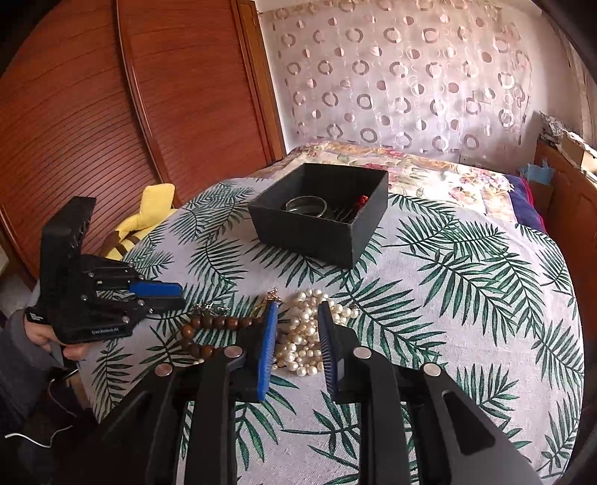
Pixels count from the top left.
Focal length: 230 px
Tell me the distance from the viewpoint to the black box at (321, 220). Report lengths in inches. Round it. Roughly 8 inches from the viewpoint.
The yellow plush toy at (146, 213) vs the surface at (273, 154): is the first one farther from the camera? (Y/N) N
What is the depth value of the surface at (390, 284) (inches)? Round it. Estimated at 8 inches.
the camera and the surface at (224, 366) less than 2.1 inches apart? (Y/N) N
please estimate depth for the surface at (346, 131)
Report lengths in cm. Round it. Roughly 190 centimeters.
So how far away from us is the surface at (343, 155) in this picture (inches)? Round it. 49 inches.
